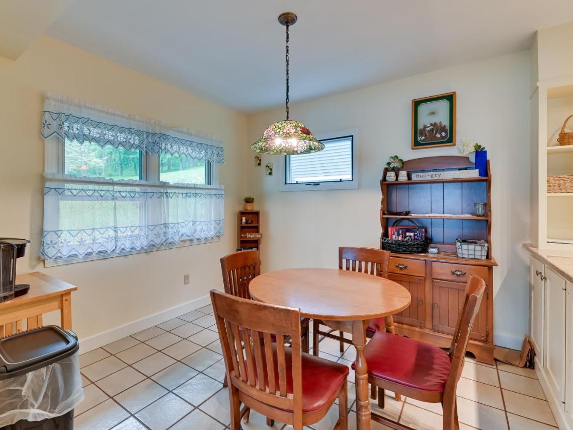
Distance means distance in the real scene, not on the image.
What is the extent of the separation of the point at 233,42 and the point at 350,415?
2.87 meters

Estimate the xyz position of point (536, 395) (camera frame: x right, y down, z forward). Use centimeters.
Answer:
(172, 124, 188)

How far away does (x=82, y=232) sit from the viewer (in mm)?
2461

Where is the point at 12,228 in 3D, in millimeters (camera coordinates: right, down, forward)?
(-2047, 100, 2159)

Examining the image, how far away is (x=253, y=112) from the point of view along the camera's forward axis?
160 inches

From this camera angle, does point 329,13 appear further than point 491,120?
No

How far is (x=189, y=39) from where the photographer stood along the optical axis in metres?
2.29

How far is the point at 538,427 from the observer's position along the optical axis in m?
1.60

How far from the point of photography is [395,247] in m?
2.70

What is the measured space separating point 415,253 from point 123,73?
10.9ft

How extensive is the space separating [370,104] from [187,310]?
3.23m

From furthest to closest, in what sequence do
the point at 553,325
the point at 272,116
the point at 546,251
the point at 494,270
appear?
the point at 272,116
the point at 494,270
the point at 546,251
the point at 553,325

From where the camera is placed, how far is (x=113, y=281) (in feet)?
8.97

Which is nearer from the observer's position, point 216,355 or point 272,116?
point 216,355

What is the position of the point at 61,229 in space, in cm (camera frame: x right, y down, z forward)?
(-183, 12, 234)

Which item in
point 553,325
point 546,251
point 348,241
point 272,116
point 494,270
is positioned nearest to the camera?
point 553,325

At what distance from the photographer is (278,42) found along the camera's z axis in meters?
2.32

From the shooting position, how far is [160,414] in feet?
5.87

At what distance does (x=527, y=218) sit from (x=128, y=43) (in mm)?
3727

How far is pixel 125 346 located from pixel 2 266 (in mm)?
1392

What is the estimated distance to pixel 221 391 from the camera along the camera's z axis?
6.50ft

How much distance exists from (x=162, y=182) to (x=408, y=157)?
2644 millimetres

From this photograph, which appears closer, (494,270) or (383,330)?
(383,330)
